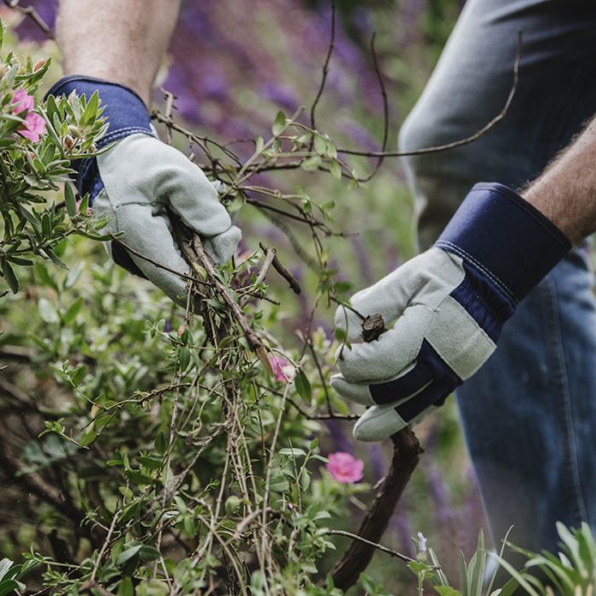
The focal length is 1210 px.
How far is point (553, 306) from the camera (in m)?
1.34
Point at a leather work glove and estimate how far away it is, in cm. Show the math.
Pixel: (444, 311)
Endpoints: (354, 436), (530, 206)
Size in pixels = √((530 − 354)² + (436 − 206)²) = 290 px
Real size ≈ 24.3 cm
Depth = focal length × real size ÷ size in pixels = 1210 × 24.3 ÷ 290 = 101.4 cm
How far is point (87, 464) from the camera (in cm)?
109.7
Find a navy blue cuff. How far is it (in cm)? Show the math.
Pixel: (504, 238)
Endpoints: (458, 209), (552, 267)
Size in pixels = √((552 − 458)² + (267 − 209)²) = 110 px
Real size ≈ 9.3 cm
Depth = focal length × real size ÷ size in pixels = 1210 × 9.3 ÷ 110 = 102.3 cm
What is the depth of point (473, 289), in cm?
101.4
